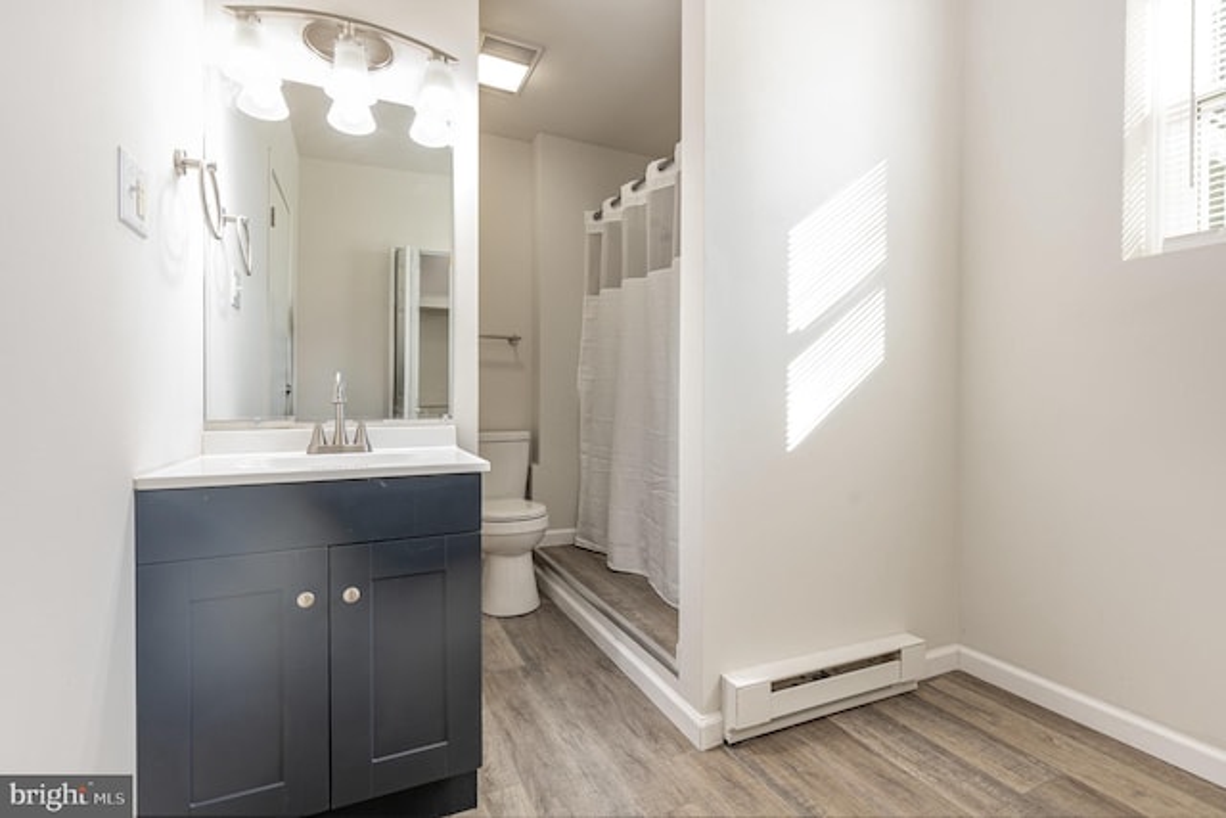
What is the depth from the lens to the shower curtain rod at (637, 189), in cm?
262.0
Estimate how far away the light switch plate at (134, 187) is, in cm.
110.7
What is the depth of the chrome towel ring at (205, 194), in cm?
151.3
